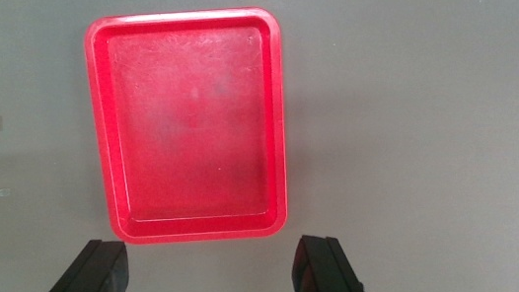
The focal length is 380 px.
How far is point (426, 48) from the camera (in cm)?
54.3
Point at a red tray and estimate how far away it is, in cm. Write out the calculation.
Pixel: (186, 84)
Edges: (181, 13), (196, 239)
Span in pixels = √((196 − 181)² + (239 − 13)²) = 226 px
Actual span ≈ 32.8 cm
Distance from the camera = focal length × actual span / span in pixels = 380 × 32.8 / 226 = 55.2 cm
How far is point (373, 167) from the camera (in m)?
0.58
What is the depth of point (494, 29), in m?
0.54
